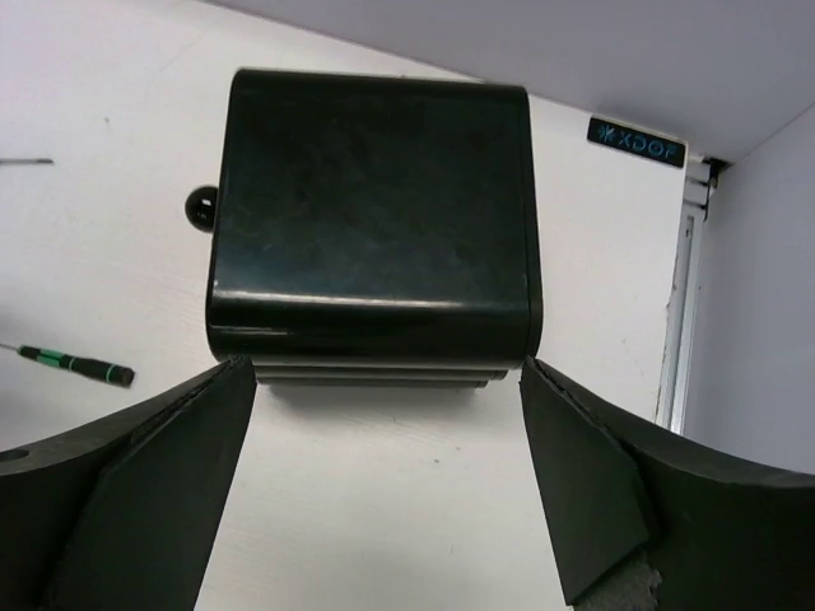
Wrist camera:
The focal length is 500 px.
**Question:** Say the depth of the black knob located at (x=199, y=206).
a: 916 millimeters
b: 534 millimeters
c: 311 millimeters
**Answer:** c

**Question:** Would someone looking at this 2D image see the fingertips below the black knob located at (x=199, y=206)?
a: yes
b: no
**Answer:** a

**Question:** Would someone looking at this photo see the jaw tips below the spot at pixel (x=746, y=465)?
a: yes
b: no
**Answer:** b

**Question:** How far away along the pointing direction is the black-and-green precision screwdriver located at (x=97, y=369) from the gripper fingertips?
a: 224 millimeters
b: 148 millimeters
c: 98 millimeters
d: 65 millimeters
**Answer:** b

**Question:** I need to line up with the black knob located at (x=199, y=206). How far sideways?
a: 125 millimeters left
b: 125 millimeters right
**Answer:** a

